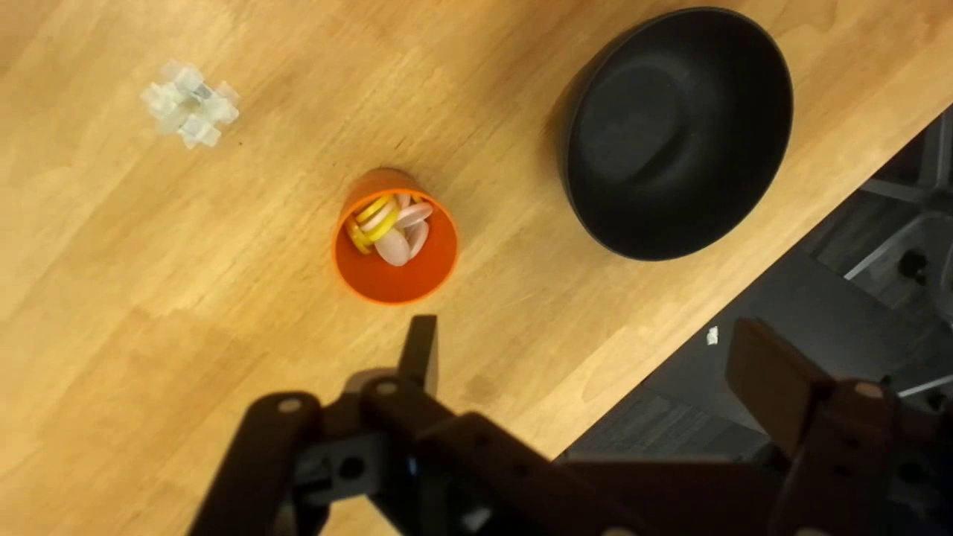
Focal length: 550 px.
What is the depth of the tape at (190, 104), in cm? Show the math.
Real size ≈ 4.0 cm
Opposite edges: (173, 134), (205, 81)
Size in pixels = √((205 - 173)² + (134 - 81)²) = 62 px
Depth = focal length × real size / size in pixels = 550 × 4.0 / 62 = 35.5 cm
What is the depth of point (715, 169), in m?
0.431
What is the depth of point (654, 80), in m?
0.409
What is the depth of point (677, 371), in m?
0.963
